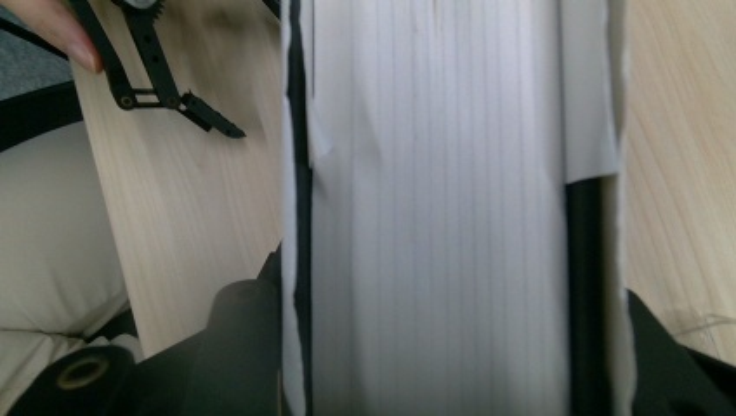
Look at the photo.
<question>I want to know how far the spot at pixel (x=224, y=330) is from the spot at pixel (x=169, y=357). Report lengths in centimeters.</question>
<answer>1.0 centimetres</answer>
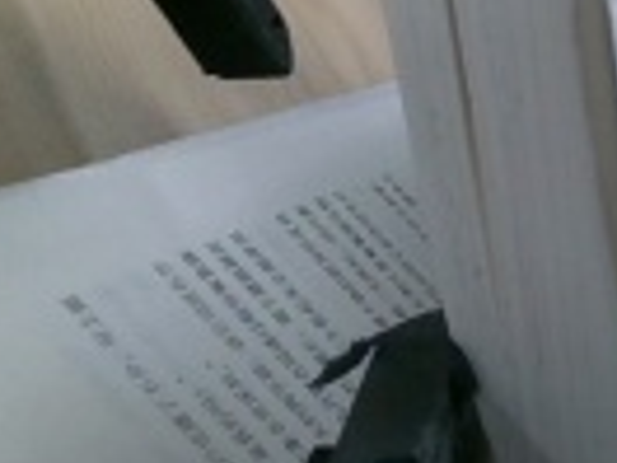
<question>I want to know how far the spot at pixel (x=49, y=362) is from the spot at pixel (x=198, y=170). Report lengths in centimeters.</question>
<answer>5.0 centimetres</answer>
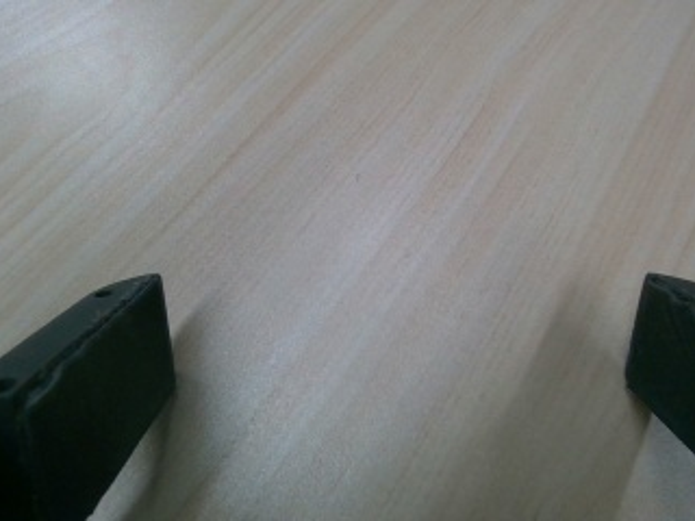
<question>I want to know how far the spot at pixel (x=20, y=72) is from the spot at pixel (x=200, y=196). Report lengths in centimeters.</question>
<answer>7.3 centimetres</answer>
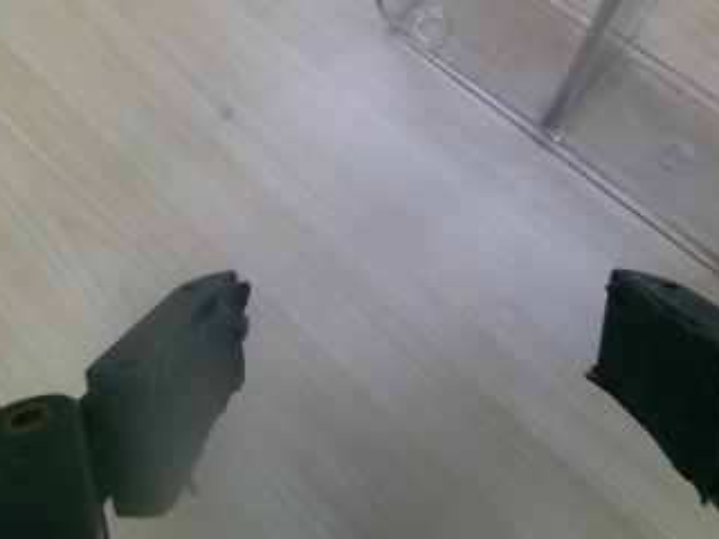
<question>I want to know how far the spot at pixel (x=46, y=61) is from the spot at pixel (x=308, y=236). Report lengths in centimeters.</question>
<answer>15.2 centimetres</answer>
